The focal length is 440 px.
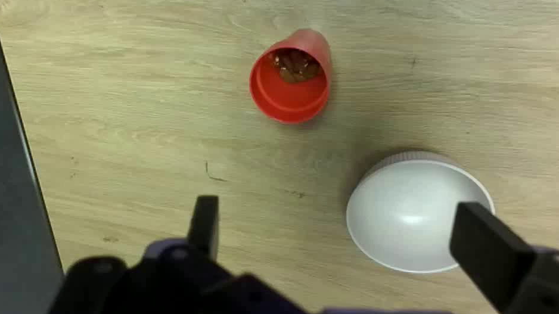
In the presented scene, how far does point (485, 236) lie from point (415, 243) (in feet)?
1.379

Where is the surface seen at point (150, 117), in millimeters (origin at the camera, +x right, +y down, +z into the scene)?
(-172, -53, 574)

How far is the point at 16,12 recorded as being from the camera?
53.7 centimetres

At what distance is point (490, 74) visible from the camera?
1.548 ft

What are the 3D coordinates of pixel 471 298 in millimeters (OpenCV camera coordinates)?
(259, 193, 611)

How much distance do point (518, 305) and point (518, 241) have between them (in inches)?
1.73

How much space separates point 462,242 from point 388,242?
38.9 centimetres

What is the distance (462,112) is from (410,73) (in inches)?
2.83

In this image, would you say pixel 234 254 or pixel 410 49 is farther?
pixel 234 254

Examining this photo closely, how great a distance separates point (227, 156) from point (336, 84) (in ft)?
0.565

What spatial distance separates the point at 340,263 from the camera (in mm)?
628

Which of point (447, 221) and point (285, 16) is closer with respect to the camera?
point (285, 16)

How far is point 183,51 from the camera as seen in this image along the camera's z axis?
52.3cm

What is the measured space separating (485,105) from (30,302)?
865mm

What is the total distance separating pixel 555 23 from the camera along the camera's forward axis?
0.440 meters

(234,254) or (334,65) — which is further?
(234,254)

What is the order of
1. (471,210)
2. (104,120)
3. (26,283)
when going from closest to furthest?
(471,210) → (104,120) → (26,283)

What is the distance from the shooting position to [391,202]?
52.6cm

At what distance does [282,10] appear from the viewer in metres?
0.481

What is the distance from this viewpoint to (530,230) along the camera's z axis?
547 mm

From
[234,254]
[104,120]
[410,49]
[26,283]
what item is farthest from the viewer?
[26,283]

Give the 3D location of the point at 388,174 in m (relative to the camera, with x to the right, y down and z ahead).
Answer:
(0.121, 0.020, 0.499)

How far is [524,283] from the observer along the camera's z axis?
4.03 inches
